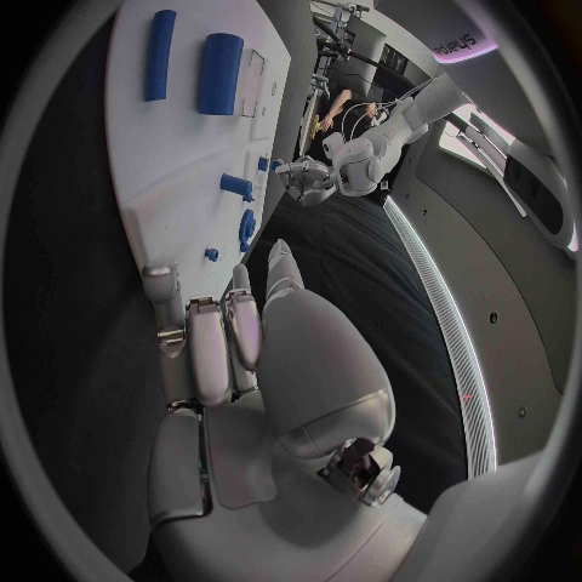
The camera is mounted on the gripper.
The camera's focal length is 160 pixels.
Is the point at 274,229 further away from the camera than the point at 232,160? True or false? True
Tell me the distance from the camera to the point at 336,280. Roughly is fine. 104 centimeters.
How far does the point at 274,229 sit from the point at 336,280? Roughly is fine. Looks like 52 centimeters.
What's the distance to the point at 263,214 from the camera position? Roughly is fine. Approximately 50 centimeters.
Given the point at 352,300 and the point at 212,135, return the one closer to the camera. The point at 212,135, I think.
